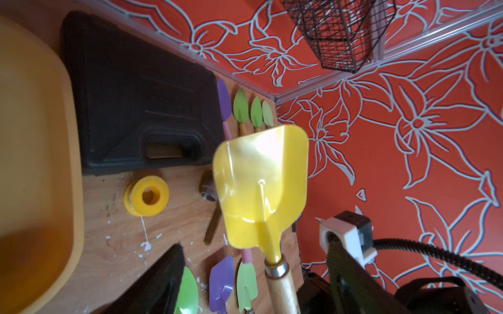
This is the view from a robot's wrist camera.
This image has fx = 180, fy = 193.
> From the wrist camera's point of view, how high or low is the yellow shovel relative to the gripper's aim? Give it in m. Return JSON. Count down as positive.
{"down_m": -0.020}
> How far to the side of the end effector does the yellow shovel lie? Give it in m. Return JSON. Use signs: + is left.
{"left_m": -0.005}
> How much further along its pointing direction must the tool tip go to reach the level of the yellow shovel? Give it in m. Return JSON.
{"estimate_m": 0.057}
